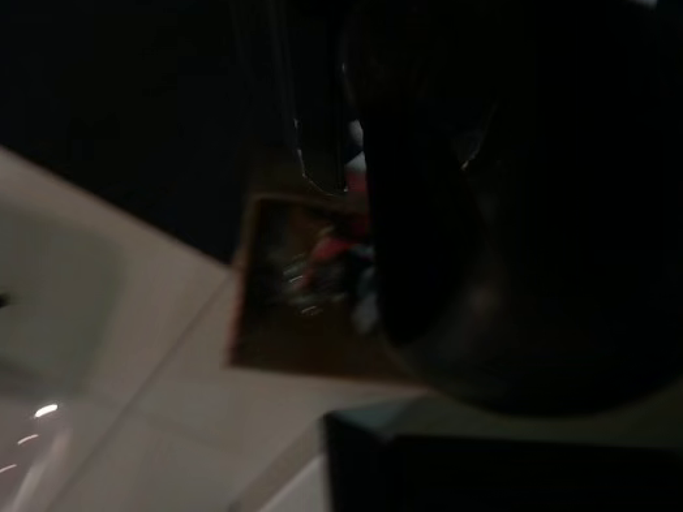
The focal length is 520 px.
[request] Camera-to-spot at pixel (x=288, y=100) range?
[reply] Close to 6.8cm.
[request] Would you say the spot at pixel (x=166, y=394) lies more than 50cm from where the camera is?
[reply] Yes
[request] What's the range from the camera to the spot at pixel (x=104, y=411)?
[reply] Maybe 88.5cm.
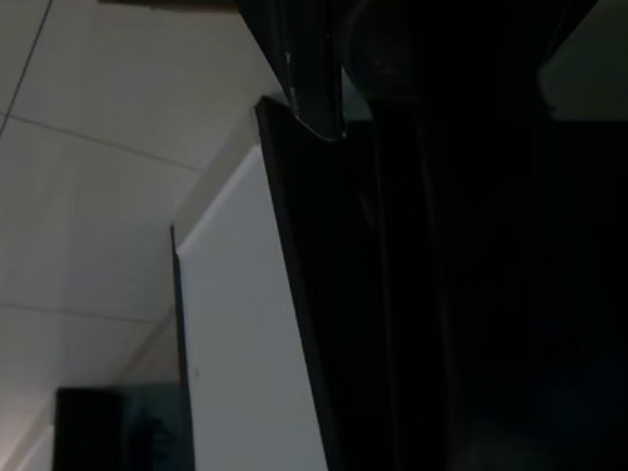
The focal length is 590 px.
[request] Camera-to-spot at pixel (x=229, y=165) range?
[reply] Close to 90.4cm.
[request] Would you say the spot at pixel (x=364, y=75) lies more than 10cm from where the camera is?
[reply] No
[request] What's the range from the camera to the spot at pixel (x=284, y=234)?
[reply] Maybe 75.0cm.
